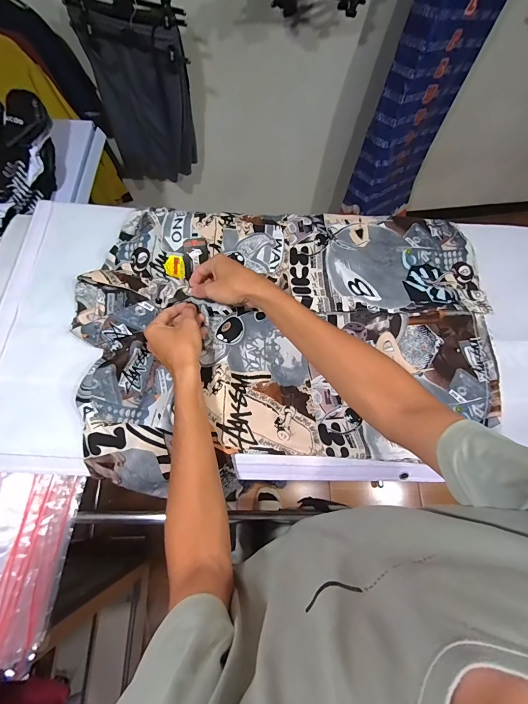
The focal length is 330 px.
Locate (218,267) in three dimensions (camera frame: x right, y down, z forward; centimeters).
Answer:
(-6.8, -12.6, 48.9)

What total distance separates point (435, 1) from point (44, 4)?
3.952ft

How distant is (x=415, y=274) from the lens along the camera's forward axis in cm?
60.7

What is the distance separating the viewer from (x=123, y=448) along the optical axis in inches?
18.61

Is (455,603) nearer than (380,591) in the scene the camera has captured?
Yes

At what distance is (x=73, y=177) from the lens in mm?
810

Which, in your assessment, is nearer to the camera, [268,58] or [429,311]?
[429,311]

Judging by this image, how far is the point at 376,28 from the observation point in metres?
1.223

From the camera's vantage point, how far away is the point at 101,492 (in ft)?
1.970

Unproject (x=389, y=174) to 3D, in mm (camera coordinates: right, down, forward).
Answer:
(543, -772, 1430)

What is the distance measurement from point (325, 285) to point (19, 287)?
0.529m

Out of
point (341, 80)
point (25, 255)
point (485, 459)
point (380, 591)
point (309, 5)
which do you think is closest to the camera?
point (380, 591)

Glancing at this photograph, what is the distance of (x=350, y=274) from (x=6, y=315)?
1.931 feet

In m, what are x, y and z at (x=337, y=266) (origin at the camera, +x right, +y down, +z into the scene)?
(0.133, -0.154, 0.596)

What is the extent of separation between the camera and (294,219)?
636mm

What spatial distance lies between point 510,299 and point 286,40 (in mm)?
1277

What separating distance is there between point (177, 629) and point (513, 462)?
0.302 metres

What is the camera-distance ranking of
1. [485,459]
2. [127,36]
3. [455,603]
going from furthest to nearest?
[127,36], [485,459], [455,603]

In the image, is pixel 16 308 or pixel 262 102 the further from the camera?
pixel 262 102

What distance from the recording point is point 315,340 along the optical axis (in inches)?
16.77

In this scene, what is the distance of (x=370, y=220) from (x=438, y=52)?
95.2cm

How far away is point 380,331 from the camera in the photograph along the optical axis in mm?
556

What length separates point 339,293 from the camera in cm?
58.3
